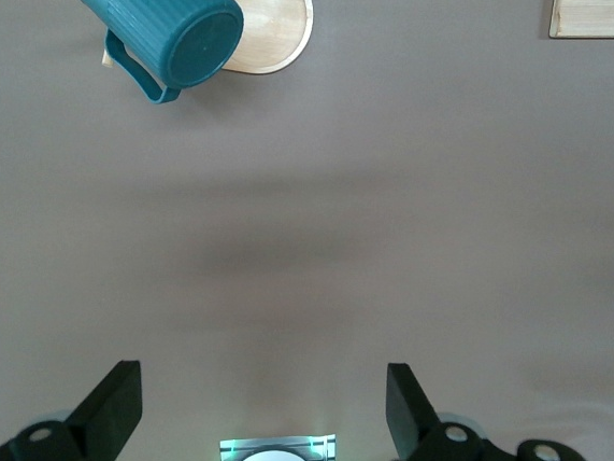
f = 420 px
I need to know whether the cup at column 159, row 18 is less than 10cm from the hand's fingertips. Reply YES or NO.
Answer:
NO
